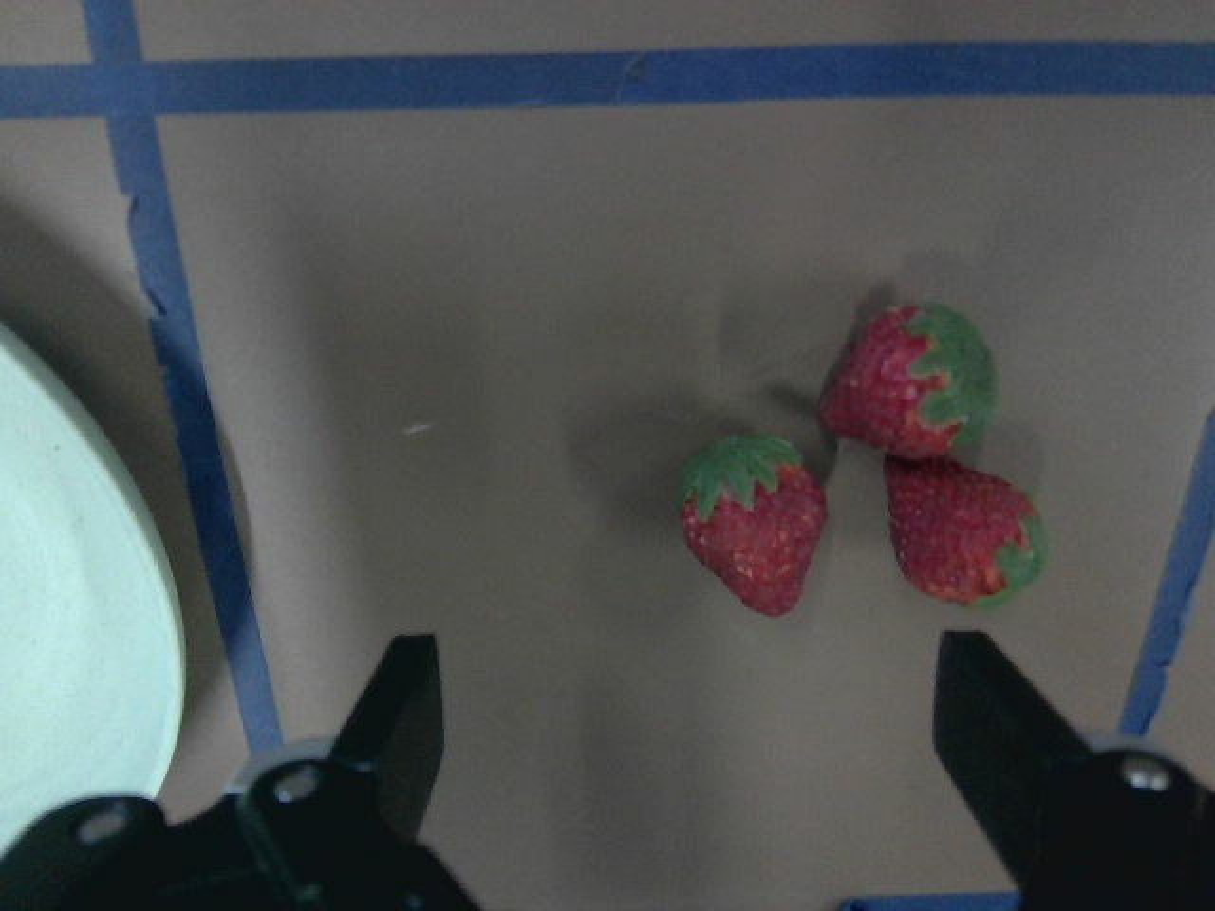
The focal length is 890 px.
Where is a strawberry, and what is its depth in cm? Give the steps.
Position in the image: (752, 503)
Edges: (725, 582), (774, 439)
Size in the image = √((774 - 725)² + (582 - 439)²) = 151 px
Real size ≈ 3.2 cm
Depth = focal length × real size / size in the image = 890 × 3.2 / 151 = 18.9 cm
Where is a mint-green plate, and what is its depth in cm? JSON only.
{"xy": [90, 621], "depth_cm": 20.9}
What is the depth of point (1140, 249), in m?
0.189
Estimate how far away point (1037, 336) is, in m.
0.197
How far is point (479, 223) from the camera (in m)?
0.184
